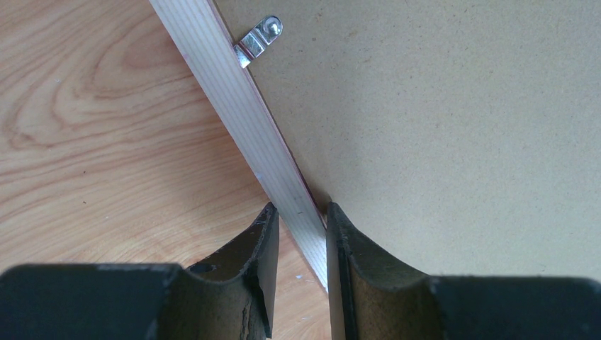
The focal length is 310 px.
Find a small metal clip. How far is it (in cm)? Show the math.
Pixel: (261, 35)
Opposite edges: (238, 57), (279, 20)
Span in pixels = √((279 - 238)² + (57 - 20)²) = 55 px
Actual span ≈ 2.0 cm
Depth = focal length × actual span / span in pixels = 310 × 2.0 / 55 = 11.3 cm
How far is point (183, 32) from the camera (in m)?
0.10
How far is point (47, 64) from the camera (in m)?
0.11
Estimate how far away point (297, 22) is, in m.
0.11
